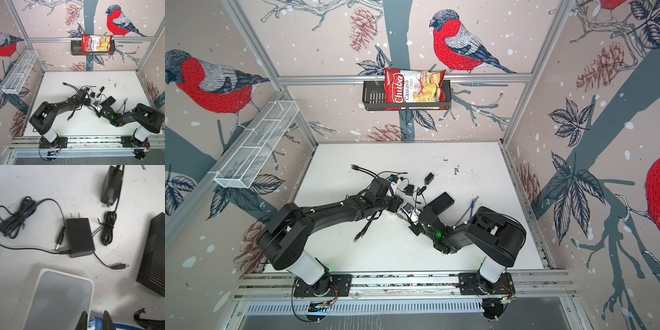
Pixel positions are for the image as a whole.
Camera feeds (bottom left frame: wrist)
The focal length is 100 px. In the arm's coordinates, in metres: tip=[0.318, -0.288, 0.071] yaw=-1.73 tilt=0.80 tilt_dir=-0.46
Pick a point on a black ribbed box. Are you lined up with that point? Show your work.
Black ribbed box: at (162, 255)
Going straight down, the gripper lands at: (80, 306)
Error right in the picture: about 0.136 m
Error up in the picture: about 0.074 m
Picture right, in the arm's axes = (cos(yaw), sin(yaw)) = (cos(-1.73), sin(-1.73)) = (-0.159, -0.987)
Picture up, in the arm's axes = (-sin(yaw), cos(yaw)) = (0.987, -0.159)
Move = error right * picture right + error up * picture up = 0.136 * (-0.159, -0.987) + 0.074 * (0.987, -0.159) = (0.051, -0.146) m
New position = tip + move = (0.318, -0.288) + (0.051, -0.146) = (0.369, -0.434) m
Length of the move = sqrt(0.051^2 + (-0.146)^2) = 0.155 m
Lined up (within 0.02 m)? 0.155 >= 0.02, so no
